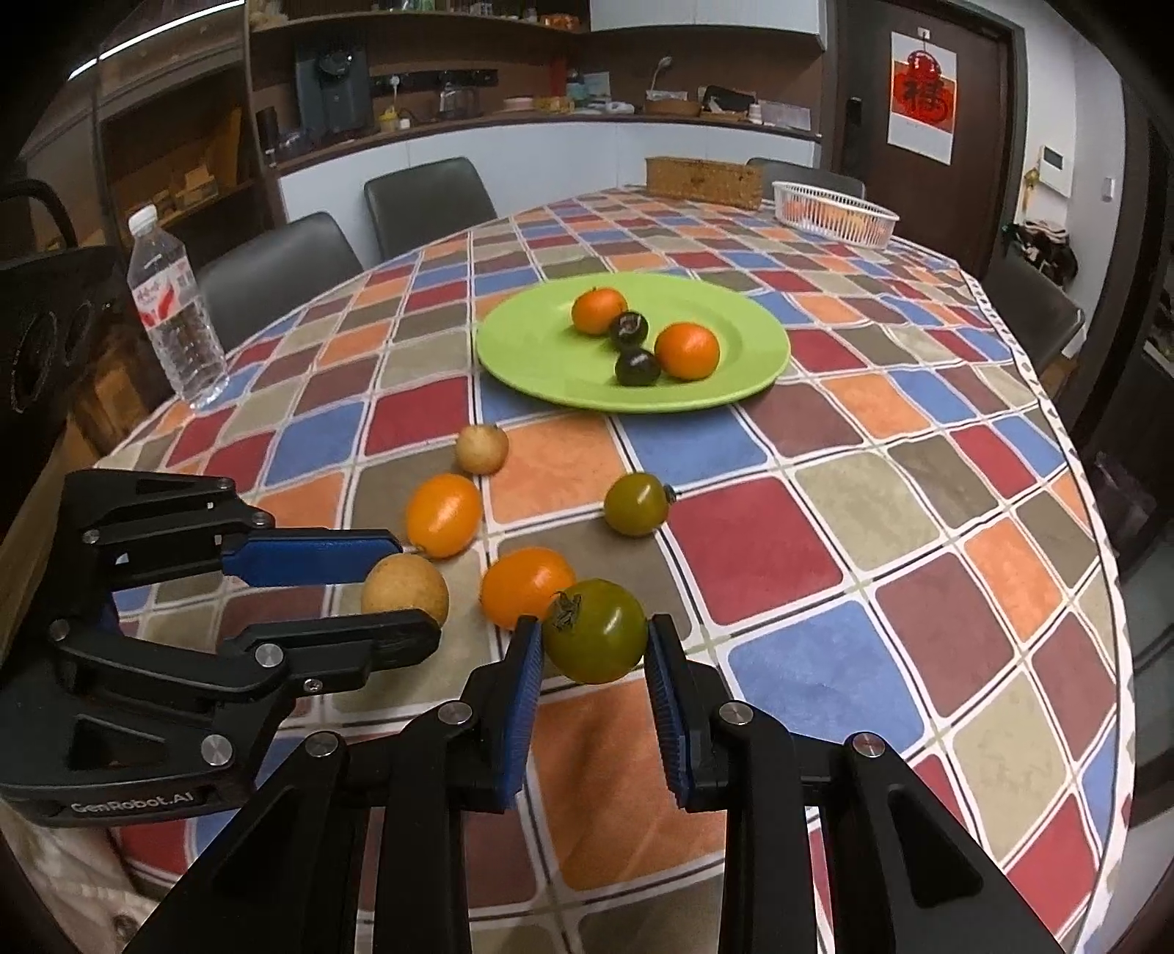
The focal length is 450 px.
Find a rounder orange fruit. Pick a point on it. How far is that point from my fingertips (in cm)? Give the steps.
Where the fingertips would meet: at (598, 630), depth ≈ 12.9 cm
Rounder orange fruit: at (523, 581), depth ≈ 15.2 cm
Ahead = object depth - fingertip depth = 15.2 - 12.9 = 2.3 cm
Right of the fingertips ≈ -2.5 cm
Down from the fingertips ≈ -1.1 cm
Distance = sqrt(ahead^2 + right^2 + down^2) = sqrt(2.3^2 + (-2.5)^2 + (-1.1)^2) = 3.6 cm
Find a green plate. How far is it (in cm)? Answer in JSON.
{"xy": [532, 346], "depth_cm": 30.5}
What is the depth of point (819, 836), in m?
0.101
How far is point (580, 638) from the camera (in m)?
0.106
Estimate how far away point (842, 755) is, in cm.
6.5
